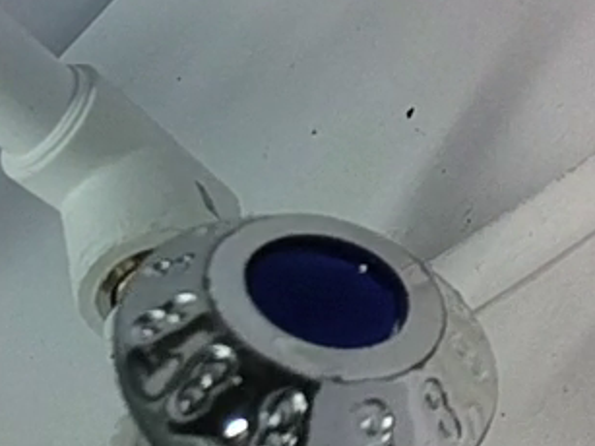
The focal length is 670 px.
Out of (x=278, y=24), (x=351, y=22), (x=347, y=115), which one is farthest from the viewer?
(x=278, y=24)

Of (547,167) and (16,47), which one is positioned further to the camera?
(547,167)

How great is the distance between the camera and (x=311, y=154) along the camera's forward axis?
0.356 m

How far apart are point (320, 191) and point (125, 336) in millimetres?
284

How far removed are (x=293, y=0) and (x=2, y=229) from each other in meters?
0.280

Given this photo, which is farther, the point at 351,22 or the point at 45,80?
the point at 351,22

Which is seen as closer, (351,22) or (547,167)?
(547,167)

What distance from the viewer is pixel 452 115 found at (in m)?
0.320

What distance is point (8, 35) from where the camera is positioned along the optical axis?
13.1 cm

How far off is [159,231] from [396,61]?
0.250m

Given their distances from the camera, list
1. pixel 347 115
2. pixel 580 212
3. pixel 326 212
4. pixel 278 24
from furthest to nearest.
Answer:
pixel 278 24
pixel 347 115
pixel 326 212
pixel 580 212

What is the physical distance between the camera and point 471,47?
33.6cm

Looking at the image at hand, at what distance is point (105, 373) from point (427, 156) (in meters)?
0.203

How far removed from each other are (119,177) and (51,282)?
0.298 meters

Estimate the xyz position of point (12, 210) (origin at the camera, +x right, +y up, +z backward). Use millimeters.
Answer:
(-222, 8, -490)

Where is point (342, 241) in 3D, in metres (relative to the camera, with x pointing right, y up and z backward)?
(0.004, -0.002, -0.066)

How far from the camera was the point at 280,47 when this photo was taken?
422mm

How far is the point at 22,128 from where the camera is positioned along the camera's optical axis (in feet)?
0.455

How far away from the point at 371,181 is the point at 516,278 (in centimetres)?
10.0

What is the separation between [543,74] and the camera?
0.303 m

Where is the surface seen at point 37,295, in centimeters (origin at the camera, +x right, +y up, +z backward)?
(-16.9, -5.0, -41.4)

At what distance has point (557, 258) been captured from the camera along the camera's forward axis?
0.839ft

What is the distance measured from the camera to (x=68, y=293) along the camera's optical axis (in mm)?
399
